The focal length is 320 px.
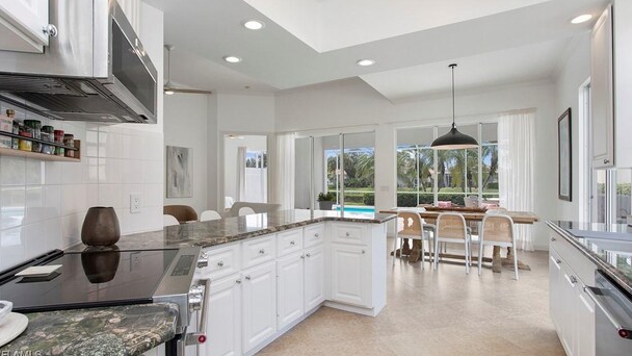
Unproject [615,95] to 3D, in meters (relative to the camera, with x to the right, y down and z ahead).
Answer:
(2.01, -0.55, 2.16)

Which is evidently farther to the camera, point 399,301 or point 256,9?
point 399,301

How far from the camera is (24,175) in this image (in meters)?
1.31

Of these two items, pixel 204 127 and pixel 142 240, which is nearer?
pixel 142 240

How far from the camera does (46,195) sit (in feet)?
4.77

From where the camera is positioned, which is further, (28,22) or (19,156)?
(19,156)

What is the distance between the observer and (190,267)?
1337mm

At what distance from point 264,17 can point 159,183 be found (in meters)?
1.45

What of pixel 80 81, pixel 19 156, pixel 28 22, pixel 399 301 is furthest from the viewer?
pixel 399 301

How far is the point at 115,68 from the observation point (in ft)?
3.45

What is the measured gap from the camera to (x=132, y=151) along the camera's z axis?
2094mm

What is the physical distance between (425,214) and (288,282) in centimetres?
277

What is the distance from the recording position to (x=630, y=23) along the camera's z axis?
2158 mm

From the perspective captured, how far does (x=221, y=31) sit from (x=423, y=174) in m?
5.27

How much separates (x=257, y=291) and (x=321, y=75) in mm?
2625

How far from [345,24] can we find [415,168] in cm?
448

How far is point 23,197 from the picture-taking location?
4.26 ft

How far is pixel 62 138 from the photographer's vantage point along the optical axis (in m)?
1.49

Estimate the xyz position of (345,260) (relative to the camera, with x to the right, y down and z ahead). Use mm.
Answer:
(267, 744, 2885)

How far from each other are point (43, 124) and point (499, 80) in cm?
607

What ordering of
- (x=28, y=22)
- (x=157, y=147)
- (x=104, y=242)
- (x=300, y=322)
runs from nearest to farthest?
(x=28, y=22)
(x=104, y=242)
(x=157, y=147)
(x=300, y=322)

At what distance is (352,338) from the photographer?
8.11 feet

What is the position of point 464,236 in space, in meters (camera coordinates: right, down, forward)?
(1.92, 0.76, 4.17)
